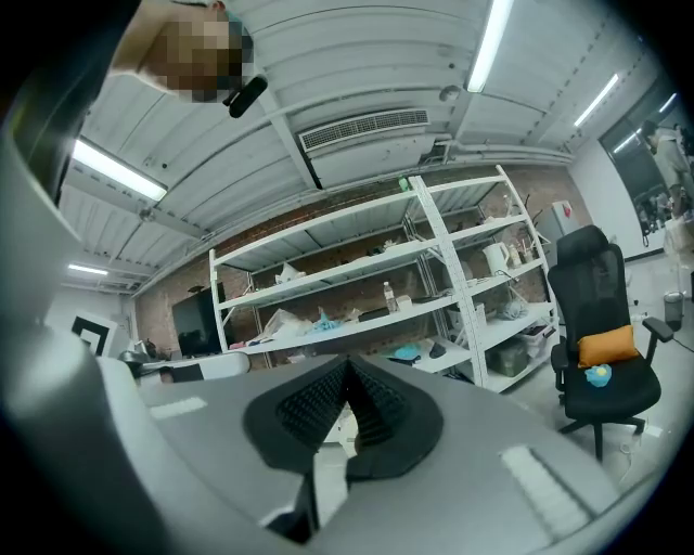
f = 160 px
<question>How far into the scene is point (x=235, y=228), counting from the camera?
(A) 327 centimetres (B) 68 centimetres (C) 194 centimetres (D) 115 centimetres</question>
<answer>C</answer>
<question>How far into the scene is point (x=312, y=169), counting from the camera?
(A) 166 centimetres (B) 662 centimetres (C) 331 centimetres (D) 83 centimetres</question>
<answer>A</answer>
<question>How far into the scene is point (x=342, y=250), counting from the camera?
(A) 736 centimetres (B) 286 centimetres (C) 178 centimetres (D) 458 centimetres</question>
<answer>C</answer>
